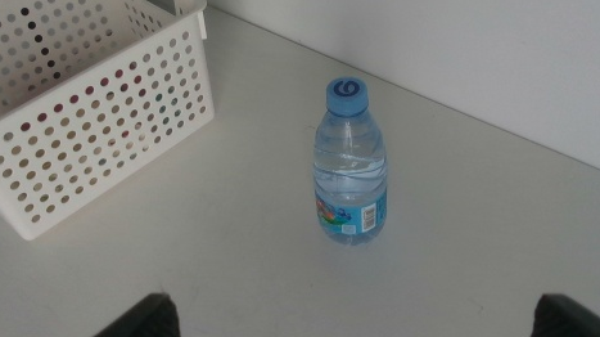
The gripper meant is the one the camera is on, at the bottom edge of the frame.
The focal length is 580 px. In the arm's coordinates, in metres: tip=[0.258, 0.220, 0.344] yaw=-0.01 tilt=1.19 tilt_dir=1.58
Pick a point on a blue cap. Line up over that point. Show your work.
Blue cap: pixel (346, 88)
Spot straight below the gripper: below the image
Offset right in the image ~ 0.001 m
Offset up in the image ~ 0.311 m
Image right, in the arm's axes = (cos(yaw), sin(yaw)) = (cos(-0.01), sin(-0.01)) = (1.000, -0.010)
Image up, in the arm's axes = (-sin(yaw), cos(yaw)) = (0.010, 1.000)
Move = offset right * image right + offset up * image up = 0.001 * (1.000, -0.010) + 0.311 * (0.010, 1.000) = (0.004, 0.311) m
New position = tip + move = (0.258, 0.220) + (0.004, 0.311) = (0.262, 0.531) m
Distance to move = sqrt(0.004**2 + 0.311**2) = 0.311 m
Lined up already (within 0.02 m)? 0.311 >= 0.02, so no
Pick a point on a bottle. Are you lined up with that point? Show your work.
Bottle: pixel (348, 145)
Spot straight below the gripper: below the image
Offset right in the image ~ 0.002 m
Offset up in the image ~ 0.292 m
Image right, in the arm's axes = (cos(yaw), sin(yaw)) = (cos(-0.01), sin(-0.01)) = (1.000, -0.010)
Image up, in the arm's axes = (-sin(yaw), cos(yaw)) = (0.010, 1.000)
Move = offset right * image right + offset up * image up = 0.002 * (1.000, -0.010) + 0.292 * (0.010, 1.000) = (0.005, 0.292) m
New position = tip + move = (0.258, 0.220) + (0.005, 0.292) = (0.263, 0.512) m
Distance to move = sqrt(0.005**2 + 0.292**2) = 0.292 m
Lined up (within 0.02 m)? 0.292 >= 0.02, so no
